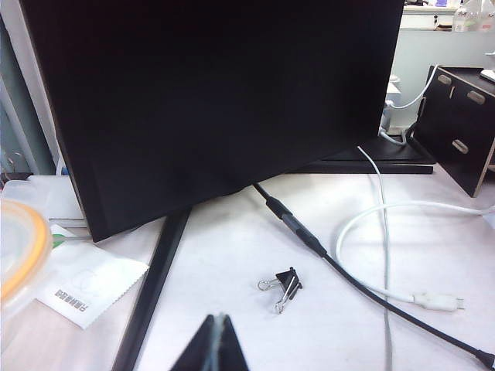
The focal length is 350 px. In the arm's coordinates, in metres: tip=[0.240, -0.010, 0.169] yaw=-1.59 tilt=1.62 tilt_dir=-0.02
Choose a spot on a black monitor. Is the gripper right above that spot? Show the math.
Black monitor: at (217, 108)
Spot straight below the gripper: below the image
Gap right in the image: about -0.024 m
Gap up in the image: about 0.234 m
Image right, in the arm's axes = (cos(yaw), sin(yaw)) = (cos(-1.59), sin(-1.59)) = (-0.019, -1.000)
Image up, in the arm's axes = (-sin(yaw), cos(yaw)) = (1.000, -0.019)
Move = gap right * image right + gap up * image up = -0.024 * (-0.019, -1.000) + 0.234 * (1.000, -0.019) = (0.234, 0.020) m
Goal = tip + move = (0.240, -0.010) + (0.234, 0.020) = (0.474, 0.010) m
Length of the move = sqrt(0.234^2 + 0.020^2) = 0.235 m
Lined up (within 0.02 m)? 0.235 >= 0.02, so no
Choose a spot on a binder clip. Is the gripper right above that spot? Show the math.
Binder clip: at (290, 283)
Spot straight below the gripper: below the image
Gap right in the image: about 0.040 m
Gap up in the image: about 0.162 m
Image right, in the arm's axes = (cos(yaw), sin(yaw)) = (cos(-1.59), sin(-1.59)) = (-0.019, -1.000)
Image up, in the arm's axes = (-sin(yaw), cos(yaw)) = (1.000, -0.019)
Move = gap right * image right + gap up * image up = 0.040 * (-0.019, -1.000) + 0.162 * (1.000, -0.019) = (0.161, -0.043) m
Goal = tip + move = (0.240, -0.010) + (0.161, -0.043) = (0.401, -0.053) m
Length of the move = sqrt(0.161^2 + (-0.043)^2) = 0.167 m
Lined up (within 0.02 m)? 0.167 >= 0.02, so no
